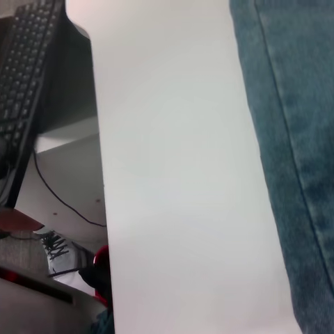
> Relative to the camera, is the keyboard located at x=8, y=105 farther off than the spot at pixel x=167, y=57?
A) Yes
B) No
A
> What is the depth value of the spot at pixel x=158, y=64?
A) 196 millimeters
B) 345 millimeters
B
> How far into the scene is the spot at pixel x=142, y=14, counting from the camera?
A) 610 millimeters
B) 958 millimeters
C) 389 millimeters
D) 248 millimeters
C
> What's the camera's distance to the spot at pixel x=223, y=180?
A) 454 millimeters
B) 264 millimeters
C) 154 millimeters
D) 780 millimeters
B
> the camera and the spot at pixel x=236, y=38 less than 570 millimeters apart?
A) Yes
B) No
A
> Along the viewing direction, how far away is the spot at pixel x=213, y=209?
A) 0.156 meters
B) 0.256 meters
B
